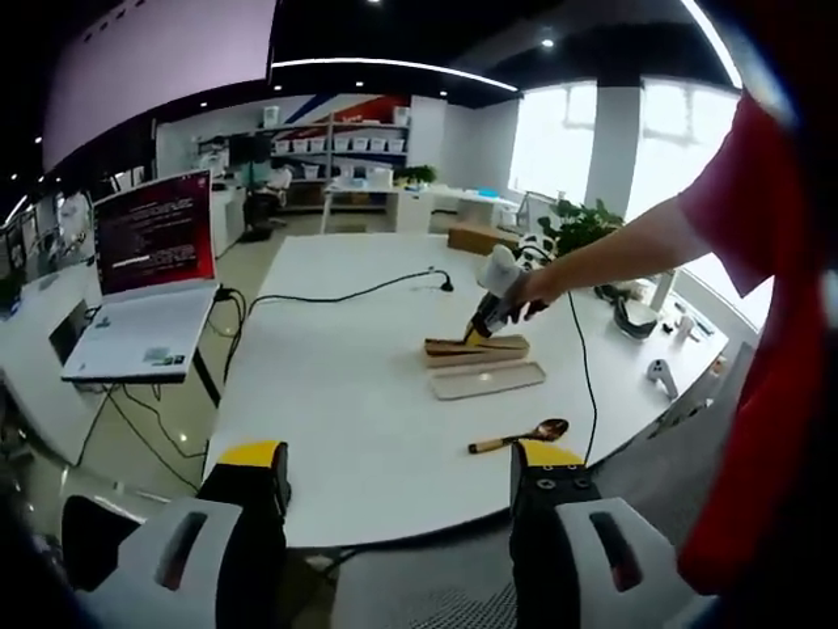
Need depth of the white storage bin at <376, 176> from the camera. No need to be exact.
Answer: 3179 mm.
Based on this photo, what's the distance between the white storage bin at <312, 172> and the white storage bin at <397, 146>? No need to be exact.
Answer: 1749 mm.
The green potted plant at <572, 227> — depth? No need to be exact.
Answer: 942 mm.
